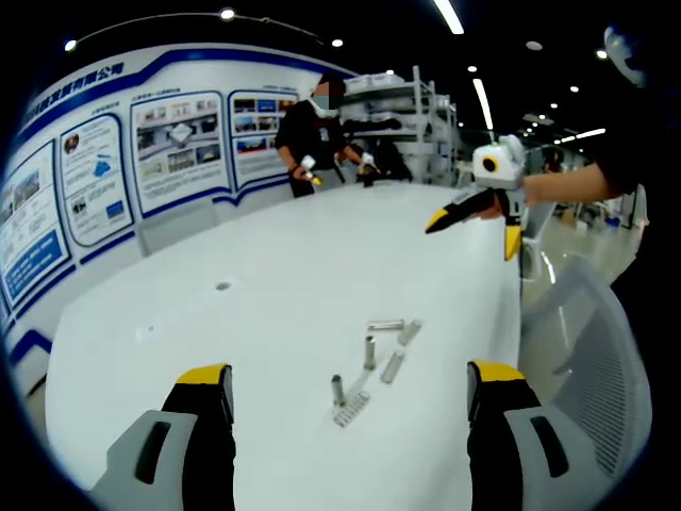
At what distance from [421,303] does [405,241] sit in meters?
0.303

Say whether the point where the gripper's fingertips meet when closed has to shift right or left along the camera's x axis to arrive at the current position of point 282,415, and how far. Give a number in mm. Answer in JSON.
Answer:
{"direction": "left", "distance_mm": 81}

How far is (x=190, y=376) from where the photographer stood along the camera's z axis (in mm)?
74

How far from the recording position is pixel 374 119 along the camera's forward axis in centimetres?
226.7

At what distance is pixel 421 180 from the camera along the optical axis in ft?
7.311

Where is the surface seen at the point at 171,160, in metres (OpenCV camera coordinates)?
(-1.544, -0.889, 1.400)

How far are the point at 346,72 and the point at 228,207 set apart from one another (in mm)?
2799

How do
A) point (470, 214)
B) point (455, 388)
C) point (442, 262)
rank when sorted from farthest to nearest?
point (442, 262) → point (470, 214) → point (455, 388)

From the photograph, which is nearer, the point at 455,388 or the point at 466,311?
the point at 455,388

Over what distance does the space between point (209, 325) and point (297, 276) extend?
230 millimetres

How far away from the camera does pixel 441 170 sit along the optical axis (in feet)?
10.000

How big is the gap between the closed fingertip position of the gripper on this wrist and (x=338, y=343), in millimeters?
226

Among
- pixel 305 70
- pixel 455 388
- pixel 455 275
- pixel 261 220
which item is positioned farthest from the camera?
pixel 305 70

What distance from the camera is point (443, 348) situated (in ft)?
0.986

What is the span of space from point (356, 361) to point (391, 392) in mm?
69

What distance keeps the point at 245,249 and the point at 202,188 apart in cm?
163.9

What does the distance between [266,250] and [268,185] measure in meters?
2.009

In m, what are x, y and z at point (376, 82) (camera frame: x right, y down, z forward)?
(0.344, -2.070, 2.004)

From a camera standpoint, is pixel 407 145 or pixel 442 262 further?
pixel 407 145

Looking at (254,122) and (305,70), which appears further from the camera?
(305,70)

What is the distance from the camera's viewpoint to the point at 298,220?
0.903 meters

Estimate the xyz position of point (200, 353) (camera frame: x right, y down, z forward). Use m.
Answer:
(-0.245, 0.156, 0.297)

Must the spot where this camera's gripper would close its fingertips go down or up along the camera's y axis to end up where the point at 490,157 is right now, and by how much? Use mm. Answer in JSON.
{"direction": "up", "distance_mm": 208}

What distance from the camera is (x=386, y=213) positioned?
0.934 m

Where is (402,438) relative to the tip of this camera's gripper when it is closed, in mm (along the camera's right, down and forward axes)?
(59, 139, 73)

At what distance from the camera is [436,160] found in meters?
2.998

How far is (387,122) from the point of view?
2108 mm
